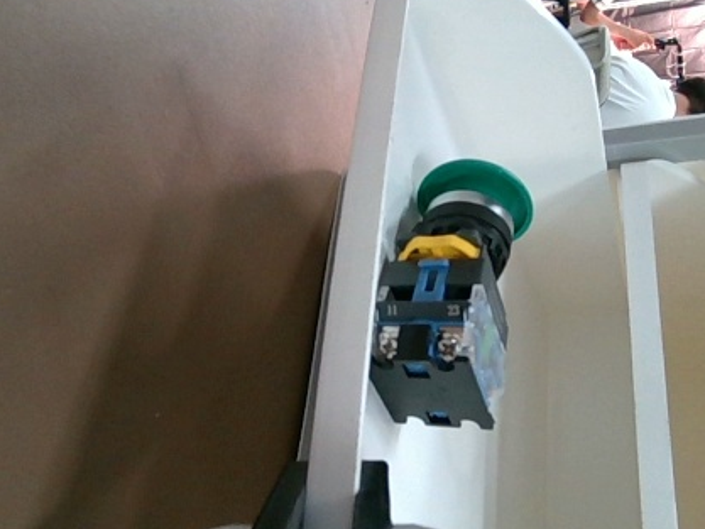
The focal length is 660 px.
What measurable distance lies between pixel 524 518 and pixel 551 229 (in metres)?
0.14

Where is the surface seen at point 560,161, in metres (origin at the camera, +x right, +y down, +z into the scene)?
(0.100, -0.050, 0.310)

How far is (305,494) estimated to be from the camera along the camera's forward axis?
14.5 centimetres

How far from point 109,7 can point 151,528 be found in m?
0.16

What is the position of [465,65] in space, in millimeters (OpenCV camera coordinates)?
(48, -84, 274)

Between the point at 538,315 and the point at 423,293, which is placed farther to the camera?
the point at 538,315

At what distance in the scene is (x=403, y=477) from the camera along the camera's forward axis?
0.23m

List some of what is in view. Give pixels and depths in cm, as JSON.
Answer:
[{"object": "button", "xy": [448, 294], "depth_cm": 21.0}, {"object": "pulled-out drawer", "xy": [570, 398], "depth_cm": 34.2}]

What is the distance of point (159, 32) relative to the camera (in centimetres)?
22.3

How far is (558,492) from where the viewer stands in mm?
324

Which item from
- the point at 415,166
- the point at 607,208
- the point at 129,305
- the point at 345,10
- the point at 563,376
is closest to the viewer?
the point at 129,305

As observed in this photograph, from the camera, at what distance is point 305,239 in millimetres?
319

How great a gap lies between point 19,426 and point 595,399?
267 mm

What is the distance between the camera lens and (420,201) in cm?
26.6

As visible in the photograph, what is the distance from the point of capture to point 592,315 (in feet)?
1.16

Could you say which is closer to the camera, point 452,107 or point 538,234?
point 452,107

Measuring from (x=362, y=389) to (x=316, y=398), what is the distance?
12 millimetres

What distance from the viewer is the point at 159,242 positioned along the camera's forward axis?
220 mm
